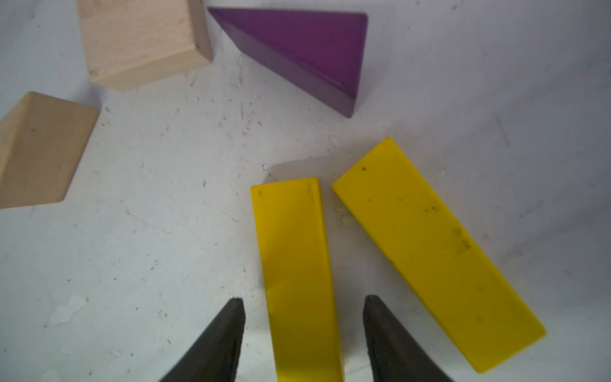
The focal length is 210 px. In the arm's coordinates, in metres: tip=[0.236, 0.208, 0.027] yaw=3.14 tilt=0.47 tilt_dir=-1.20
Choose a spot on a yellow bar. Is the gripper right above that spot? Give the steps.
Yellow bar: pixel (298, 265)
Spot straight below the gripper: (303, 310)
Error right in the picture ≈ -0.002 m
Error up in the picture ≈ 0.018 m
Picture right, in the arm's axes = (cos(yaw), sin(yaw)) = (cos(3.14), sin(3.14)) = (-1.000, 0.002)
Picture up, in the arm's axes = (-sin(yaw), cos(yaw)) = (-0.002, -1.000)
Move = error right · picture right + error up · picture up = -0.002 · (-1.000, 0.002) + 0.018 · (-0.002, -1.000) = (0.002, -0.018) m
Goal = tip + move = (0.236, 0.208) + (0.002, -0.018) = (0.238, 0.190) m
Distance to move = √(0.002² + (-0.018)²) = 0.018 m
Lined up (within 0.02 m)? 0.018 < 0.02, so yes
